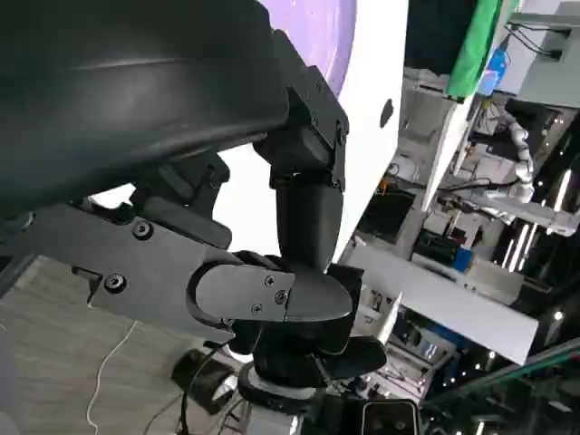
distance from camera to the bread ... Bread not visible
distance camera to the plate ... 0.35 metres
